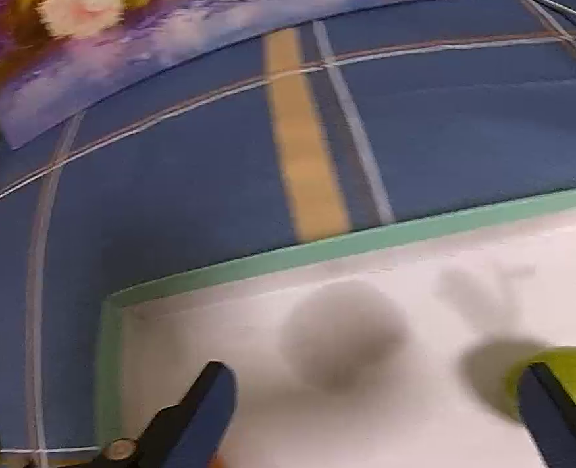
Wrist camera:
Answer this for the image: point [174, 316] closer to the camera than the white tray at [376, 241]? no
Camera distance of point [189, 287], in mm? 188 millimetres
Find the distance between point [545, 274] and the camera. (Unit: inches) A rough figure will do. 6 inches
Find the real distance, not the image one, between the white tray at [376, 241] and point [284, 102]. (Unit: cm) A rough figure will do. 13 centimetres
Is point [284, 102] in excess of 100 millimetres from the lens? yes
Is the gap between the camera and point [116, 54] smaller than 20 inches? yes
